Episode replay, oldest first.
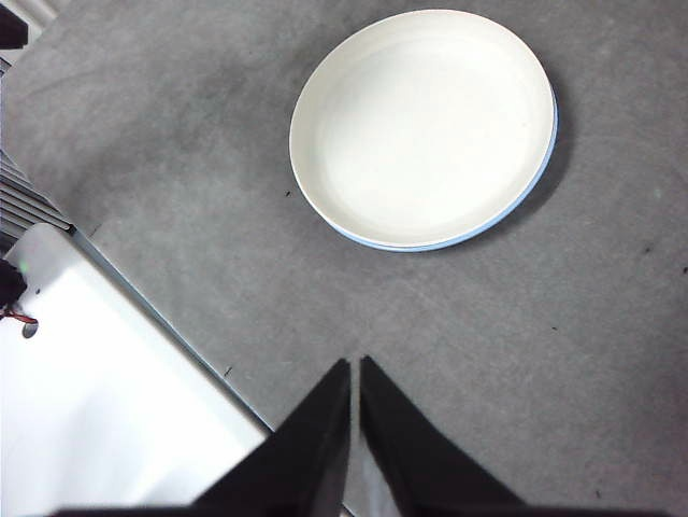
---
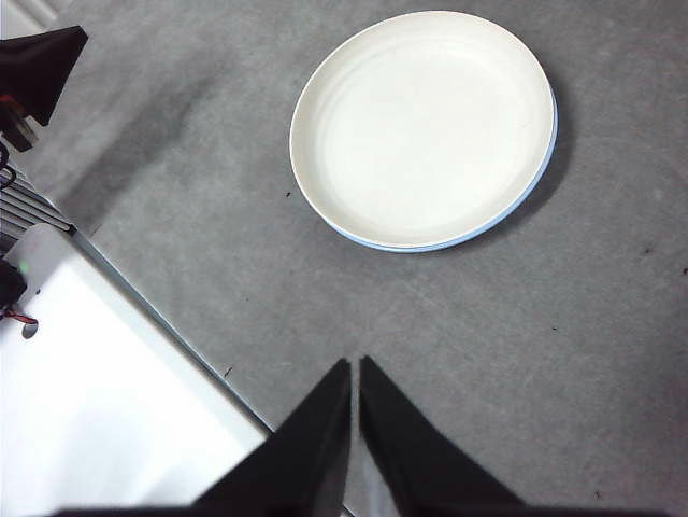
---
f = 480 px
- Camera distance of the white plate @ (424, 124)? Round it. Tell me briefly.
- I'd estimate 0.40 m.
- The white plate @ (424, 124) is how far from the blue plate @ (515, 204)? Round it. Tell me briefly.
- Best guess: 0.11 m.
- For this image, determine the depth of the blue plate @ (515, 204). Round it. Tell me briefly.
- Roughly 0.33 m from the viewpoint.
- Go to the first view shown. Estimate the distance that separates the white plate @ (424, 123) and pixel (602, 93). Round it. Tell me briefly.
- I get 0.13 m.
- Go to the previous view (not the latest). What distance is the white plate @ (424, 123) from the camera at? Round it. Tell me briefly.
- 0.40 m.
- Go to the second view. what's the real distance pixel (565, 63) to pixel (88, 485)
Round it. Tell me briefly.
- 0.50 m
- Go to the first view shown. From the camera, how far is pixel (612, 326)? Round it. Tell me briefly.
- Looks like 0.31 m.
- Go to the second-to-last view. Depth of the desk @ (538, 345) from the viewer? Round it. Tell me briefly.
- It's 0.32 m away.
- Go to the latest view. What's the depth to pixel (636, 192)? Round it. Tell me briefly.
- The camera is 0.33 m from pixel (636, 192).
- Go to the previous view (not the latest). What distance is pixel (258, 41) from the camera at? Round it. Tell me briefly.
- Approximately 0.51 m.
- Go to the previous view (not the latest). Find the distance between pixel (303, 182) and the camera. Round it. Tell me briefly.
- It's about 0.39 m away.
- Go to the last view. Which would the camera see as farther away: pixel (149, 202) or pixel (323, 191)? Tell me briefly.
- Probably pixel (149, 202).
